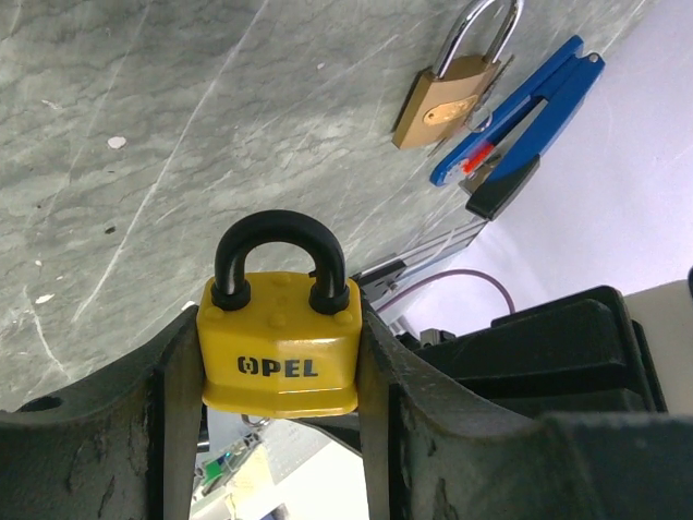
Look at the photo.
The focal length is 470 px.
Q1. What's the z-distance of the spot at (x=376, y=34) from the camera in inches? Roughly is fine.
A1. 9

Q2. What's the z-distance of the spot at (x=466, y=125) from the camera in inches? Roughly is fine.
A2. 15

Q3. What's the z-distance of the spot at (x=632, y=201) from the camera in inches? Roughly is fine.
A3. 22

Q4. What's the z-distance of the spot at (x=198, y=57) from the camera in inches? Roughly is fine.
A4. 7

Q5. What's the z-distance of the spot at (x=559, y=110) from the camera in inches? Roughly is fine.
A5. 15

